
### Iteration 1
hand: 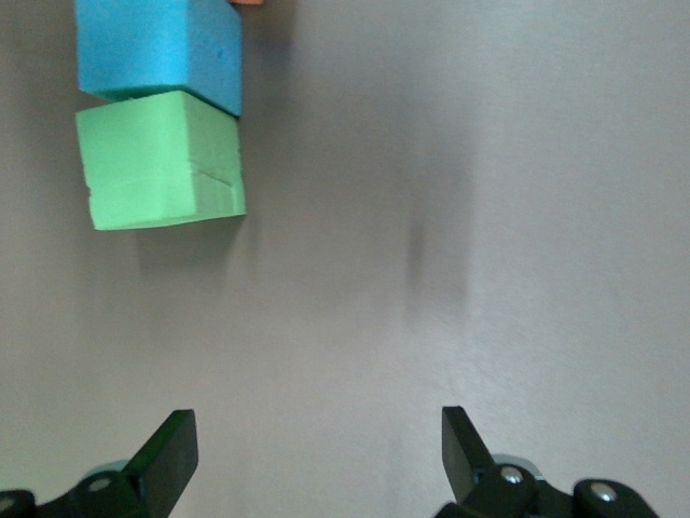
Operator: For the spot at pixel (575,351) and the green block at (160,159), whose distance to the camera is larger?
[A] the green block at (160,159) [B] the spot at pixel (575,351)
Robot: [B] the spot at pixel (575,351)
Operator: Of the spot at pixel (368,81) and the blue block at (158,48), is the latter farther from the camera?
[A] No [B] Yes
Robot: [A] No
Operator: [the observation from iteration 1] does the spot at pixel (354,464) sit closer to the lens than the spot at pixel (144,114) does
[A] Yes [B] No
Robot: [B] No
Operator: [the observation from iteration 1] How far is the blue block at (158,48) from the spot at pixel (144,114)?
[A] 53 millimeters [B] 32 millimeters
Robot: [B] 32 millimeters

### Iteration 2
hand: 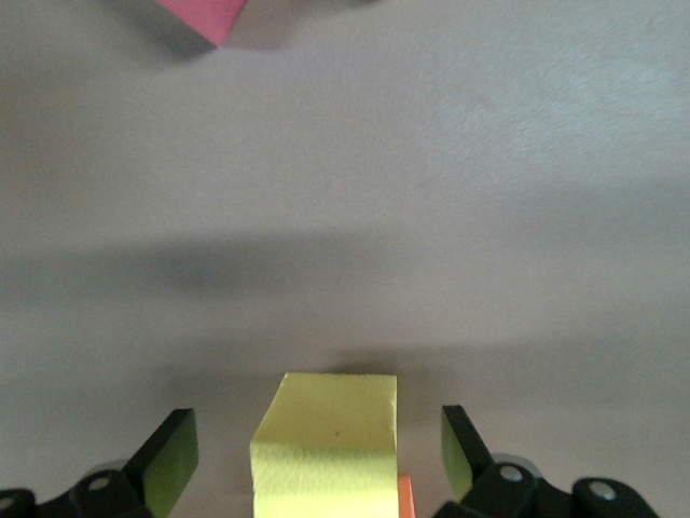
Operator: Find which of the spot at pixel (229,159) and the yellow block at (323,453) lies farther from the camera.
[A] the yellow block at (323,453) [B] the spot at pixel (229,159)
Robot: [B] the spot at pixel (229,159)
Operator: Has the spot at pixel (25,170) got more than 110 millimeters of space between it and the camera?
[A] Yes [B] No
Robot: [A] Yes
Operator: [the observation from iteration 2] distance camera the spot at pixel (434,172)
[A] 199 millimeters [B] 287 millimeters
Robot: [A] 199 millimeters

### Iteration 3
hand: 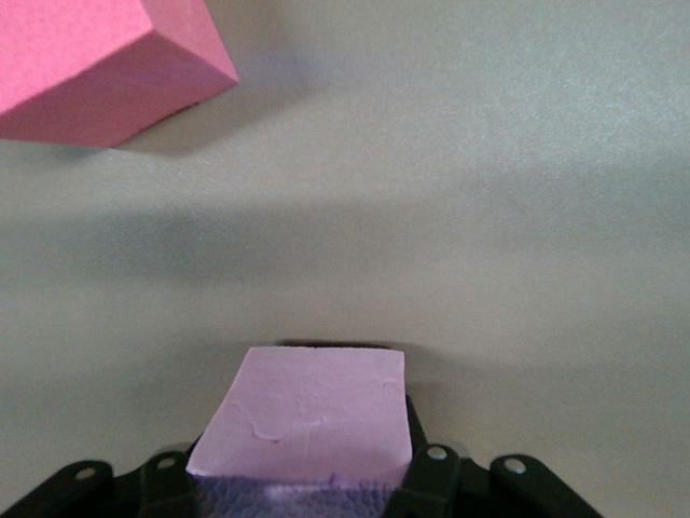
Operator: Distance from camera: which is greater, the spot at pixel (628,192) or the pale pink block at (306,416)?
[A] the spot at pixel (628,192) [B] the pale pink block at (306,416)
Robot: [A] the spot at pixel (628,192)
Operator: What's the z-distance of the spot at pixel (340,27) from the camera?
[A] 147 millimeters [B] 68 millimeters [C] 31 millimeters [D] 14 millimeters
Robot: [A] 147 millimeters
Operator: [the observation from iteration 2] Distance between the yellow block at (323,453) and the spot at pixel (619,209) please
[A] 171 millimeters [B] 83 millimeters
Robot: [A] 171 millimeters
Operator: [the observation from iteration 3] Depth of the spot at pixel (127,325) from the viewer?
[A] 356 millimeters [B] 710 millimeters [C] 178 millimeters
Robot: [C] 178 millimeters

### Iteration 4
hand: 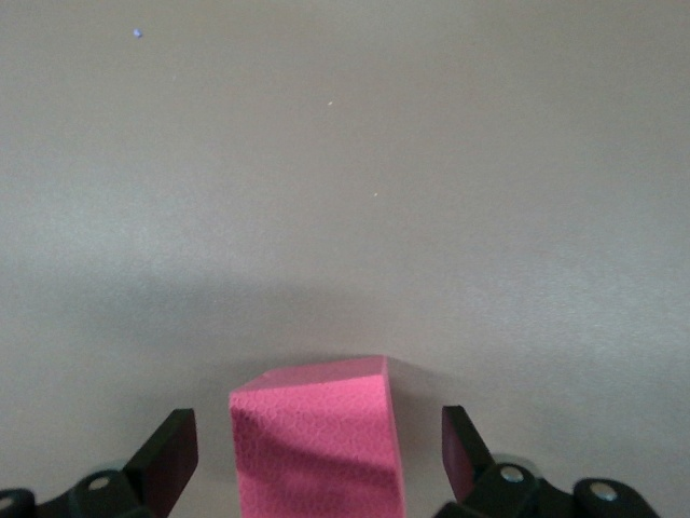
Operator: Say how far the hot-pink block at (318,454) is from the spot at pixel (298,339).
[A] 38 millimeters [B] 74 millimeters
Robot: [B] 74 millimeters

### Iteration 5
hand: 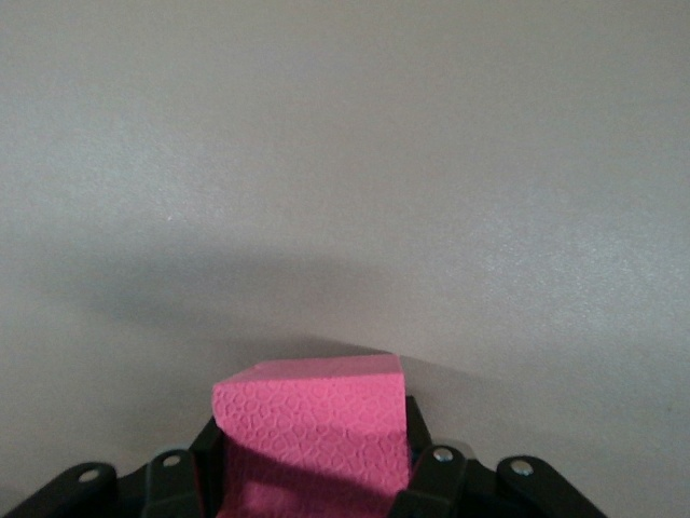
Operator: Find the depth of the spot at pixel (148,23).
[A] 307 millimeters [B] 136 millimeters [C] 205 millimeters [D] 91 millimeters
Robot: [C] 205 millimeters
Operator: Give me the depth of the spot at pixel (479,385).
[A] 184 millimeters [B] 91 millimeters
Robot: [A] 184 millimeters
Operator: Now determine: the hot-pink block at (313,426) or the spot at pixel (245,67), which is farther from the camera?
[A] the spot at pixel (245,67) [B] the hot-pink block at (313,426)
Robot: [A] the spot at pixel (245,67)
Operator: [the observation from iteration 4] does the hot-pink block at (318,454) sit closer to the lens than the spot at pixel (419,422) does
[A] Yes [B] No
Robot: [A] Yes
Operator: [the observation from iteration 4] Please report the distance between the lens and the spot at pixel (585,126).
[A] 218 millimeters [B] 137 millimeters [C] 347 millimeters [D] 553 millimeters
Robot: [A] 218 millimeters

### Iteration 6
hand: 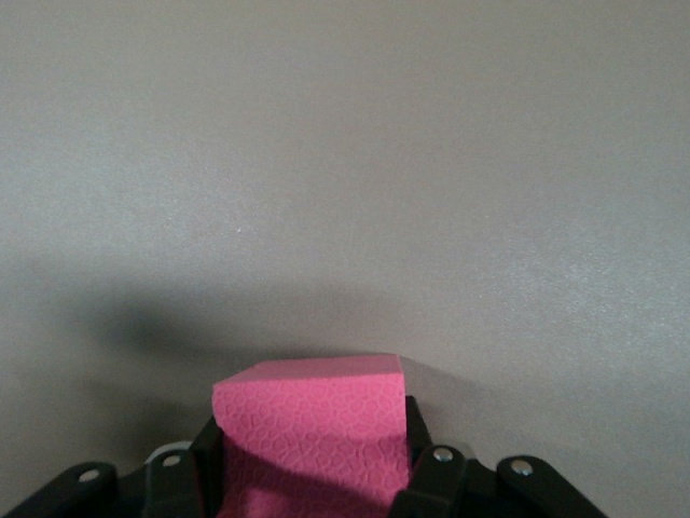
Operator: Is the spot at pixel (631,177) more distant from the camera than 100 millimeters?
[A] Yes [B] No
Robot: [A] Yes
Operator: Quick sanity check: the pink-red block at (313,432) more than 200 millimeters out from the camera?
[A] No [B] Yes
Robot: [A] No
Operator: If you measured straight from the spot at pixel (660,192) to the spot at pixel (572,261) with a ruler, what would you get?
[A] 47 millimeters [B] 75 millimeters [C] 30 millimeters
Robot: [A] 47 millimeters
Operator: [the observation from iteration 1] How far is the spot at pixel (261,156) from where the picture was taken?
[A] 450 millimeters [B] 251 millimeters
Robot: [B] 251 millimeters
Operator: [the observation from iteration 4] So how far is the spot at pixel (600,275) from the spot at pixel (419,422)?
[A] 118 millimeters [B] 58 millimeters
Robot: [A] 118 millimeters
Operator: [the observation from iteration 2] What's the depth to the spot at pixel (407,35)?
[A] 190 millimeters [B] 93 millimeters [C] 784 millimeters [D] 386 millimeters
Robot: [A] 190 millimeters
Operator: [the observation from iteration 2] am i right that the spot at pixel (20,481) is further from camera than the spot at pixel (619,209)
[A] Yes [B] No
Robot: [A] Yes
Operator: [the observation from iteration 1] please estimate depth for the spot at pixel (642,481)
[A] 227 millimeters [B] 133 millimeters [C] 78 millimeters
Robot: [A] 227 millimeters
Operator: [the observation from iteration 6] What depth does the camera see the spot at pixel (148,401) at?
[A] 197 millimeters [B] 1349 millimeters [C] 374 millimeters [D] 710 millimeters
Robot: [A] 197 millimeters
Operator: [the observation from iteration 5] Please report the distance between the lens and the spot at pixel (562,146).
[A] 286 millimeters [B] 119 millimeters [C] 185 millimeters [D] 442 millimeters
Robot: [C] 185 millimeters
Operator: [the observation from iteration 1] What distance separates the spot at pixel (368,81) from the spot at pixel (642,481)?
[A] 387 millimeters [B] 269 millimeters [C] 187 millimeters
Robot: [B] 269 millimeters
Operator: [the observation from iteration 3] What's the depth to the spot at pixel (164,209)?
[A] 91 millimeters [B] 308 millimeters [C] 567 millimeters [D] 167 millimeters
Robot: [D] 167 millimeters
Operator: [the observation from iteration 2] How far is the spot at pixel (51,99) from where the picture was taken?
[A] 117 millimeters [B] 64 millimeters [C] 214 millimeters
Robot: [C] 214 millimeters
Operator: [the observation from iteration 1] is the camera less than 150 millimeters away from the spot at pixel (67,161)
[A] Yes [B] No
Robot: [B] No
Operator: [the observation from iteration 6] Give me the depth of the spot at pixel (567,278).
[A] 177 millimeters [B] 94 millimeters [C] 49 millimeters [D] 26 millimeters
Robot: [A] 177 millimeters
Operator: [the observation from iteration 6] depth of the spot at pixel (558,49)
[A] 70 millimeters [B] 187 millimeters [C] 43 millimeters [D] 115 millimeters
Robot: [B] 187 millimeters
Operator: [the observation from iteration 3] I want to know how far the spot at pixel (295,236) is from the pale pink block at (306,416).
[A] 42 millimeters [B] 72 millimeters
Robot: [B] 72 millimeters
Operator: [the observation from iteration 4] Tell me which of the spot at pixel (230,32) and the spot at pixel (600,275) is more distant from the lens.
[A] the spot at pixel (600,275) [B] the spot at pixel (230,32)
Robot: [B] the spot at pixel (230,32)
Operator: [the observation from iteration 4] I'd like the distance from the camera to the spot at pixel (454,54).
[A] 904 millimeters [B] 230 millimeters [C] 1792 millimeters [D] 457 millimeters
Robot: [B] 230 millimeters
